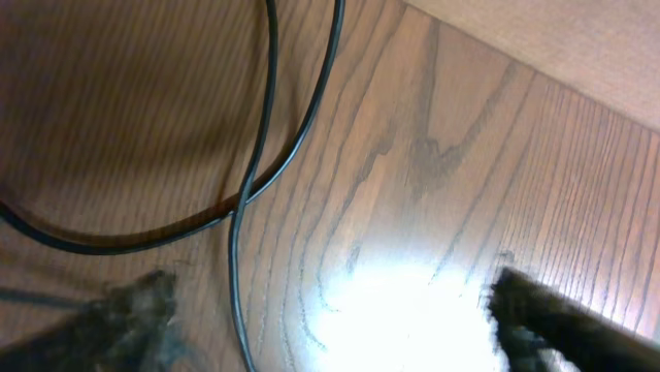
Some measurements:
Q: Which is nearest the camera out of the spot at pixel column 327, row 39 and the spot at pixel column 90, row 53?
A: the spot at pixel column 90, row 53
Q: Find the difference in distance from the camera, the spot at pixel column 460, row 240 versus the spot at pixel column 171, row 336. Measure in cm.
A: about 4.3 centimetres
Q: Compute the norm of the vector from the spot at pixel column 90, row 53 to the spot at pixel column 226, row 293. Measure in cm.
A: about 13.9 centimetres
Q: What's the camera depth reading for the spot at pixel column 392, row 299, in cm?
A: about 20.6 centimetres
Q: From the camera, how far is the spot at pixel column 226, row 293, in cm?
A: about 18.2 centimetres
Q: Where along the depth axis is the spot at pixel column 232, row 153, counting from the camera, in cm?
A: about 18.0 centimetres
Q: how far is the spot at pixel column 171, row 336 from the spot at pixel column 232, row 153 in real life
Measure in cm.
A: about 10.1 centimetres
